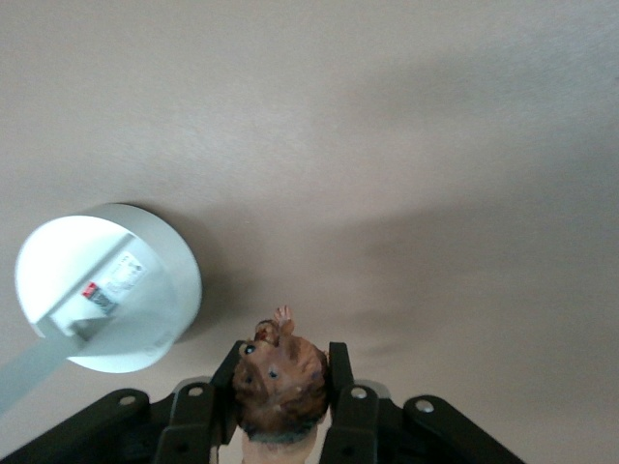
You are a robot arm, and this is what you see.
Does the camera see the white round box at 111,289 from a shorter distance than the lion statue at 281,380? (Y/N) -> N
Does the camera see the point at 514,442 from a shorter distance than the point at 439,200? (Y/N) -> N
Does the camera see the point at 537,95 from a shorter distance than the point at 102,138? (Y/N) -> Y
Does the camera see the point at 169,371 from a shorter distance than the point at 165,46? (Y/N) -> N
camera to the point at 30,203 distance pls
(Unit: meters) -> 0.277
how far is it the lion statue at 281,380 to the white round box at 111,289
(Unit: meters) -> 0.194
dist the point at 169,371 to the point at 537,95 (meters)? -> 0.332
